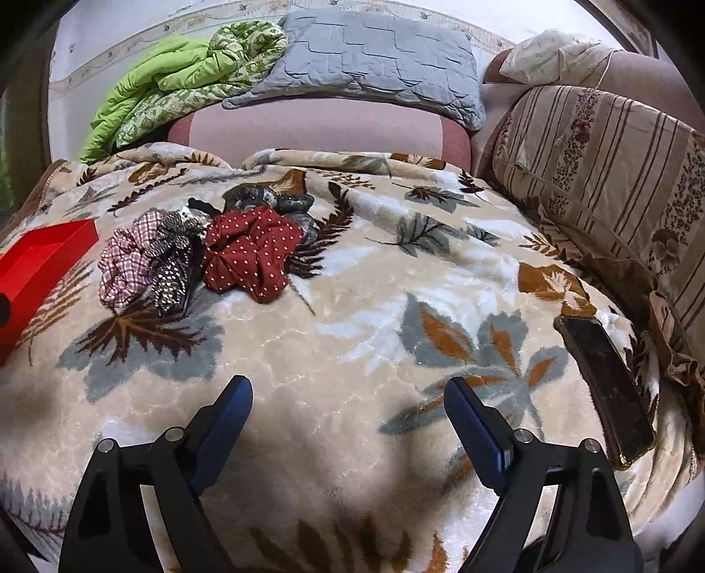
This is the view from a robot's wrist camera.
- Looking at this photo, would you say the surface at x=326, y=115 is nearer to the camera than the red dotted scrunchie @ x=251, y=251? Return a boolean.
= False
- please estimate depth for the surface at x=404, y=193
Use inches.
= 16.1
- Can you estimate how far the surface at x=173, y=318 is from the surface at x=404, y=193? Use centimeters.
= 37.6
